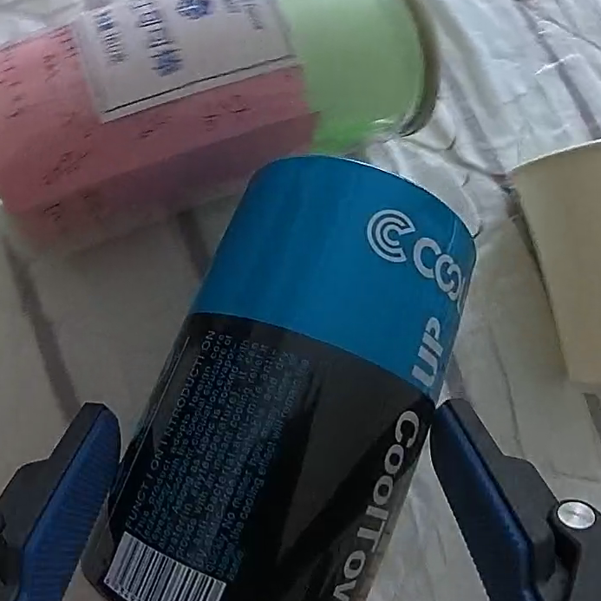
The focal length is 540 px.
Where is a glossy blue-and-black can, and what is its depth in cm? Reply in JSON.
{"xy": [275, 448], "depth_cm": 9.1}
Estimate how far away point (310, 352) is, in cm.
9.7
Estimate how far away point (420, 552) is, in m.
0.167
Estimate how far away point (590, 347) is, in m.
0.161
